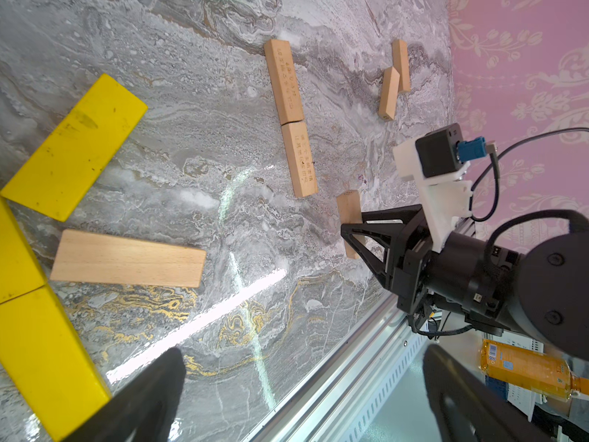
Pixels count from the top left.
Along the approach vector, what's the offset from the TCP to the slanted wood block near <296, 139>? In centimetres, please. Approx. 21.1 centimetres.
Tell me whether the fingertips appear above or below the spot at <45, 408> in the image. The fingertips appear above the spot at <45, 408> in the image.
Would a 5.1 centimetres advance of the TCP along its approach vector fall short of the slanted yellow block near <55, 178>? Yes.
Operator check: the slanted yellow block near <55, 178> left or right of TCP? Confirmed: left.
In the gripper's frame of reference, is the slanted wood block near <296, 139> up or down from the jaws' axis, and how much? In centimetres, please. The TCP, moving up or down in gripper coordinates to center on the slanted wood block near <296, 139>, needs to go 3.8 centimetres up.
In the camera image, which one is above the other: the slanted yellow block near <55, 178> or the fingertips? The slanted yellow block near <55, 178> appears above the fingertips in the camera image.
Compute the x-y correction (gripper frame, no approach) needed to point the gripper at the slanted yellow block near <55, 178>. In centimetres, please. Move the gripper 14.9 centimetres to the left and 4.0 centimetres up.
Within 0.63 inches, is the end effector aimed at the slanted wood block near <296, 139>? No.
